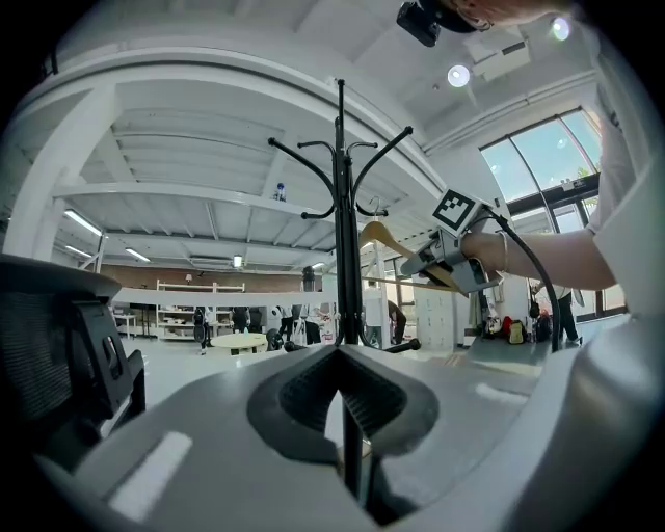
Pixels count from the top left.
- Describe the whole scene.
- A wide fisheye view shows a large, bright indoor space with white beams and ceiling lights. A black stand with curved hooks is in the centre, and a person on the right reaches toward it with a handheld device. Shelves, a round table and several people are visible in the background.
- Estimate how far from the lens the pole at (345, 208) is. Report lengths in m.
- 0.35 m
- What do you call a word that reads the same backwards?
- A word that reads the same backwards is called a palindrome.
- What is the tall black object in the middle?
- A coat rack
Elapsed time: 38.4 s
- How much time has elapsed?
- The elapsed time is 38.4 seconds.
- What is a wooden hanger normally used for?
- Hanging up clothes
